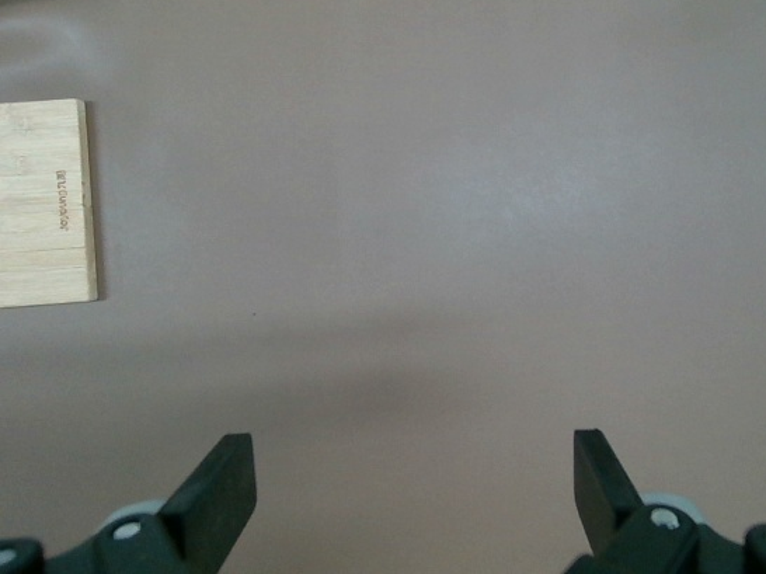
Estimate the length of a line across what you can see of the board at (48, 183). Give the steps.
Real size ≈ 23.6 cm
Endpoints: (48, 101), (48, 303)
Size in pixels = 303 − 101 = 202 px
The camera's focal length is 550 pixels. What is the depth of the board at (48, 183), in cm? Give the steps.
Distance = focal length × real size ÷ size in pixels = 550 × 23.6 ÷ 202 = 64.3 cm
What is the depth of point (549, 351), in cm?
63.9
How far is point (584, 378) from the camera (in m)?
0.638
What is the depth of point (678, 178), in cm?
63.9
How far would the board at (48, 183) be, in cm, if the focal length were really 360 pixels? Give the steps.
Distance = focal length × real size ÷ size in pixels = 360 × 23.6 ÷ 202 = 42.1 cm
